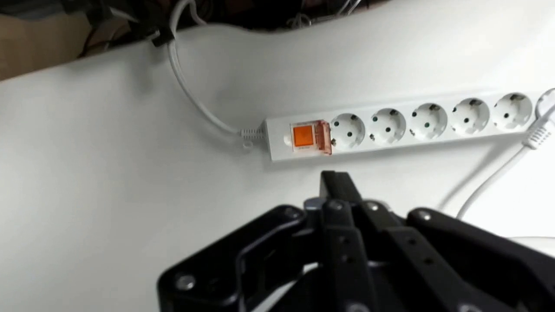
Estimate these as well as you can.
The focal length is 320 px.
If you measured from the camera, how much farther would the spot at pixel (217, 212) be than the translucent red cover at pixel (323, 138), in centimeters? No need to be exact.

It's 7 cm farther away.

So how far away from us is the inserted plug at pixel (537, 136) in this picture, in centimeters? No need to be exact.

I'd estimate 31 cm.

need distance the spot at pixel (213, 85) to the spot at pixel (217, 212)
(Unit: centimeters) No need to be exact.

It's about 16 cm.

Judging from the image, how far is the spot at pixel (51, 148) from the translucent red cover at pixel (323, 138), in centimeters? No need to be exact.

Close to 33 cm.

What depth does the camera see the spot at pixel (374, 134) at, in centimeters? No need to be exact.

Somewhere near 35 cm.

